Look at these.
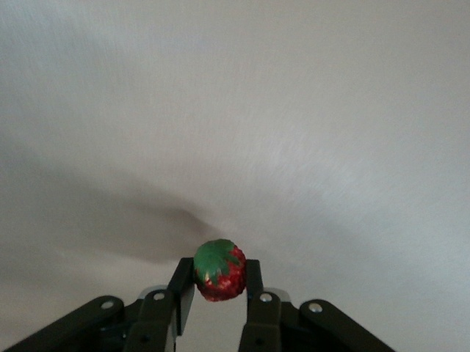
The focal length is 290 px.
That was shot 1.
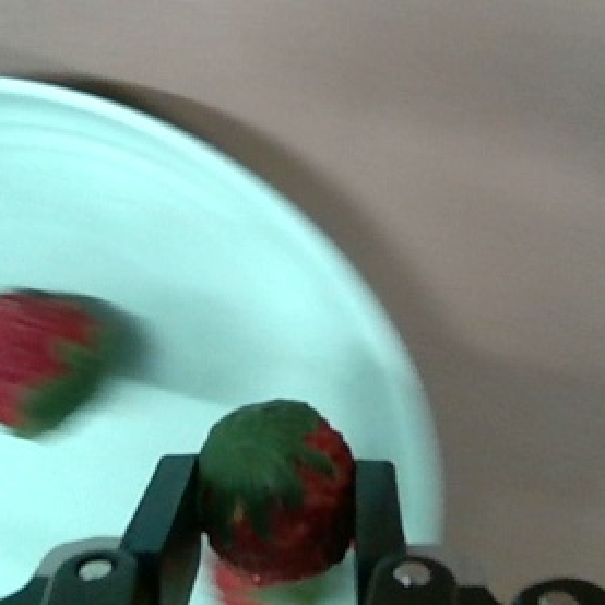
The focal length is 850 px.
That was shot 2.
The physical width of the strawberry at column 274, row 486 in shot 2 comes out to 2.7 centimeters.
